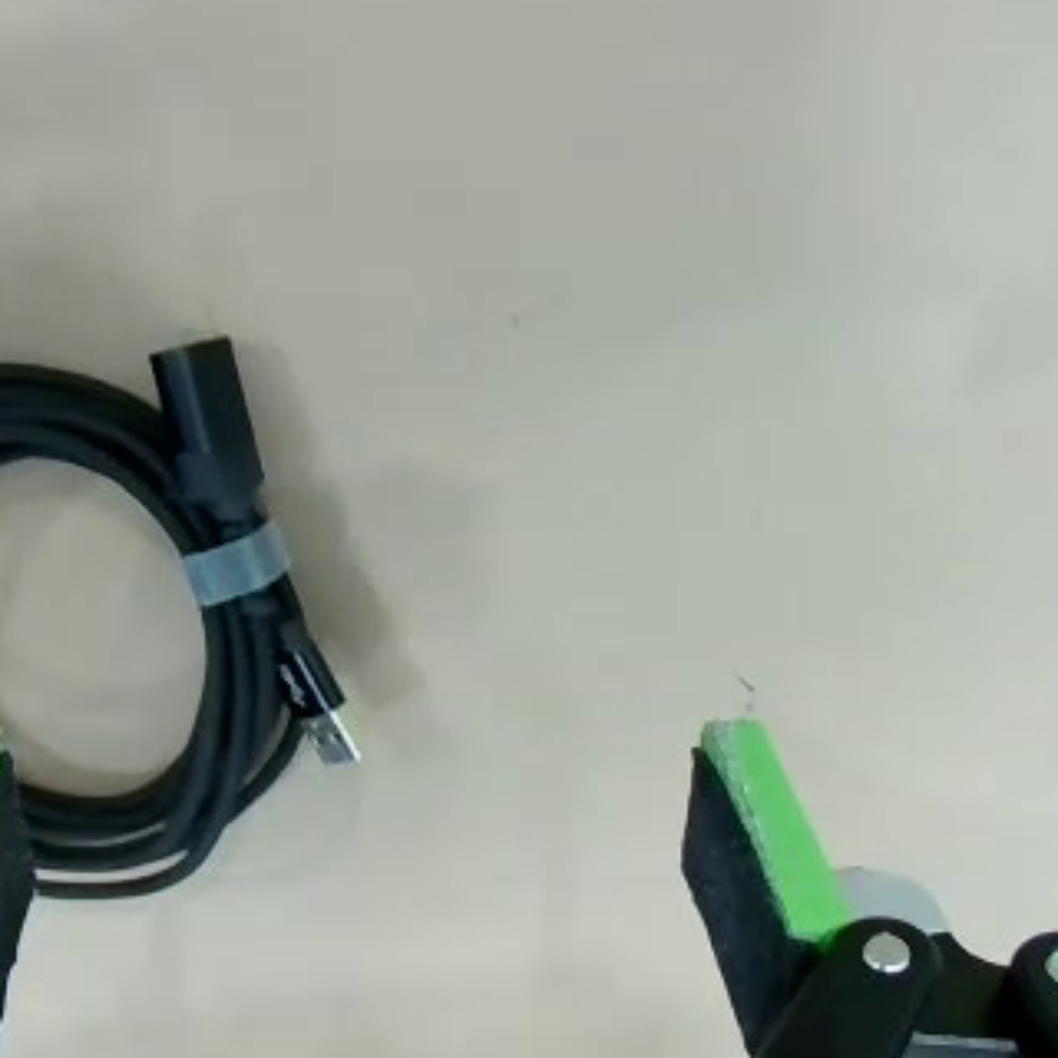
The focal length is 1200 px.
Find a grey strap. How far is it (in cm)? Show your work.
Pixel: (223, 573)
Endpoints: (193, 586), (284, 546)
Size in pixels = sqrt((284 - 193)^2 + (586 - 546)^2) = 99 px
Real size ≈ 2.0 cm
Depth = focal length * real size / size in pixels = 1200 * 2.0 / 99 = 24.2 cm
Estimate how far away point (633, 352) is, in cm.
23.3
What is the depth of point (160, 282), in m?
0.244
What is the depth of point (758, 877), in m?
0.112
